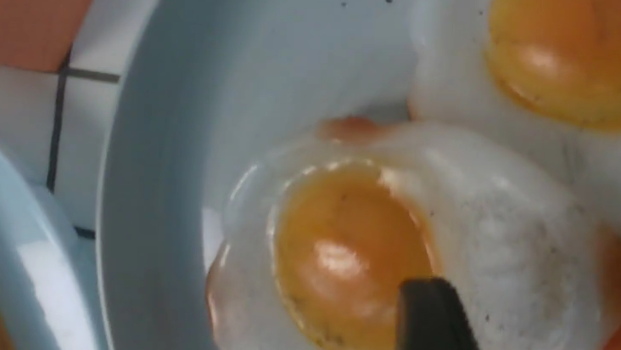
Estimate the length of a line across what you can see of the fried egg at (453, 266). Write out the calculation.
Actual size ≈ 8.8 cm
Edges: (208, 302), (614, 244)
Size in pixels = √((614 − 208)² + (302 − 244)²) = 410 px
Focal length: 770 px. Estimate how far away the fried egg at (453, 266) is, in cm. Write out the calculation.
Distance = focal length × actual size / size in pixels = 770 × 8.8 / 410 = 16.5 cm
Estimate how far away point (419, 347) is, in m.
0.095
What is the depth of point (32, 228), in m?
0.207
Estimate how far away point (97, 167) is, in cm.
19.7
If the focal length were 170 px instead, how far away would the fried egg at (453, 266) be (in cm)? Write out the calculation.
Distance = focal length × actual size / size in pixels = 170 × 8.8 / 410 = 3.6 cm
